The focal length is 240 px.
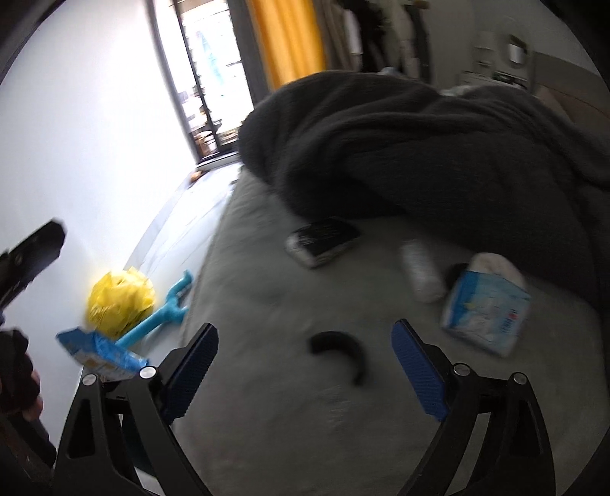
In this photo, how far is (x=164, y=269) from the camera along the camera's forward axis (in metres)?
1.052

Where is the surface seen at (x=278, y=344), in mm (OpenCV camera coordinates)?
(-22, 72, 187)

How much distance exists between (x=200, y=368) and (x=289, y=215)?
27.4 centimetres

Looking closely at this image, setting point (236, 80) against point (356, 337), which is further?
point (236, 80)

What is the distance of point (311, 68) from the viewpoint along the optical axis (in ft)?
4.474

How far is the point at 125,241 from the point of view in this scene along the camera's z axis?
104.0 cm

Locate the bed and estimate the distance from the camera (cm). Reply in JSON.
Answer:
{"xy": [266, 439], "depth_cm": 12.6}

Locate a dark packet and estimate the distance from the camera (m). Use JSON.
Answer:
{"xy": [324, 240], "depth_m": 0.250}

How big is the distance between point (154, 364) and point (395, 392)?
0.866 m

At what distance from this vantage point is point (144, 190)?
1244 mm

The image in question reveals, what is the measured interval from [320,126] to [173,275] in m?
1.041

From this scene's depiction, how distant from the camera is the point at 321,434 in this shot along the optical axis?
124 mm

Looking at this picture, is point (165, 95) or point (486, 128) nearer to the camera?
point (486, 128)

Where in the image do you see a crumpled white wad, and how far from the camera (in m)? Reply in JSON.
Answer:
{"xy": [421, 275], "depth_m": 0.184}

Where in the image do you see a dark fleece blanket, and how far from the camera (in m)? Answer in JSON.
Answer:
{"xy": [419, 153], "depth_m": 0.197}

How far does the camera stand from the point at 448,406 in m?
0.053

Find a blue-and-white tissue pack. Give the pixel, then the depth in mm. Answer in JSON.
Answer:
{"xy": [488, 309], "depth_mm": 136}

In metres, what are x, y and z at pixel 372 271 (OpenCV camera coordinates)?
(0.070, 0.014, 0.235)

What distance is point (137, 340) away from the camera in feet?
2.362

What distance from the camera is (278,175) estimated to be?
0.926ft

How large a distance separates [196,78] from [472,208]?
2373mm

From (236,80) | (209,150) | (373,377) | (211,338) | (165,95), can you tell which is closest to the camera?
(211,338)
